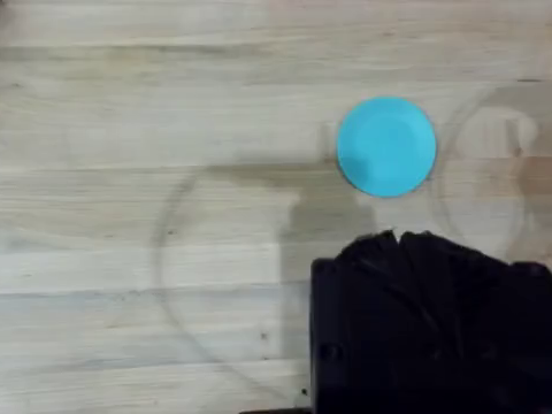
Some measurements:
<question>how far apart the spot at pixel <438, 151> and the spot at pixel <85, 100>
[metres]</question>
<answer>Approximately 0.410 m.</answer>
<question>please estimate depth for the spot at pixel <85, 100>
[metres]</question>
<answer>Estimated at 0.488 m.</answer>
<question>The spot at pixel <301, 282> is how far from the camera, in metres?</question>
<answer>Approximately 0.490 m.</answer>
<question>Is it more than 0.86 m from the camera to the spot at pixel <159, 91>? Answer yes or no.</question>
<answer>no</answer>
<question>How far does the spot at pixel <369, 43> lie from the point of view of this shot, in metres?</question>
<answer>The depth is 0.483 m.</answer>
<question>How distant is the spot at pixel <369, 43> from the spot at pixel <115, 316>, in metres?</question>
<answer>Looks like 0.432 m.</answer>
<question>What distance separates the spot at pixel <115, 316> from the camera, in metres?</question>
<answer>Roughly 0.493 m from the viewpoint.</answer>
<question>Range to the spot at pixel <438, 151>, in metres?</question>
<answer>The spot at pixel <438, 151> sits about 0.485 m away.</answer>
